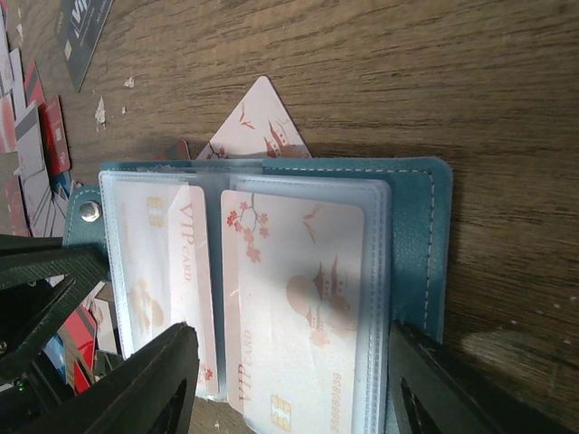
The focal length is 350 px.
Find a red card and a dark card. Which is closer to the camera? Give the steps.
Red card: at (57, 146), depth ≈ 26.7 cm
Dark card: at (81, 20), depth ≈ 20.9 cm
Compare the depths: 20.9 < 26.7
Closer to the camera: dark card
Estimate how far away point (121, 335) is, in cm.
16.6
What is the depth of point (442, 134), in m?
0.084
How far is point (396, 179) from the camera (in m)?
0.086
